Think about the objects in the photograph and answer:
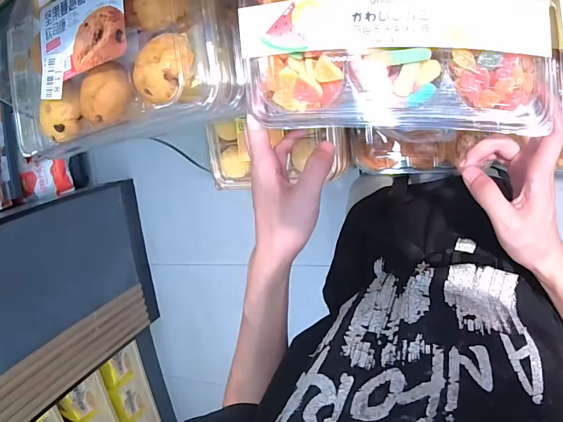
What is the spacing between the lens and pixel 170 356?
1.73 metres

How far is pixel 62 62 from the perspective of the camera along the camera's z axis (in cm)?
27.9

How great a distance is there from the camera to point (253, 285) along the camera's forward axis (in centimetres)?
33.6

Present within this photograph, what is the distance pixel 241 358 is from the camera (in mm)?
356

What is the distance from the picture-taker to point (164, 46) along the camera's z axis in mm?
260

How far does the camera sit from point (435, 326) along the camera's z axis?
0.897 ft

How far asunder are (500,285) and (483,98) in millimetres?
168

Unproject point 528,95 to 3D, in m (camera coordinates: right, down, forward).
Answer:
(0.169, -0.089, 0.237)

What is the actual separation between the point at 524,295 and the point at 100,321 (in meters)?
1.40

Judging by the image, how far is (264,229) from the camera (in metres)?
0.32

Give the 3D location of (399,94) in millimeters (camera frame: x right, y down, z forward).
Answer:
(81, -84, 266)

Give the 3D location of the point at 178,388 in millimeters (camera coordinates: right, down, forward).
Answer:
(-505, 837, 1751)

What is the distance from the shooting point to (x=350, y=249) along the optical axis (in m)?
0.48

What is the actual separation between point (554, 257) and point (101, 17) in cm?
39.4

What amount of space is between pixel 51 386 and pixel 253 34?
4.242 ft

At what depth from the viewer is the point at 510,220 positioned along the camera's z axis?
0.25 m
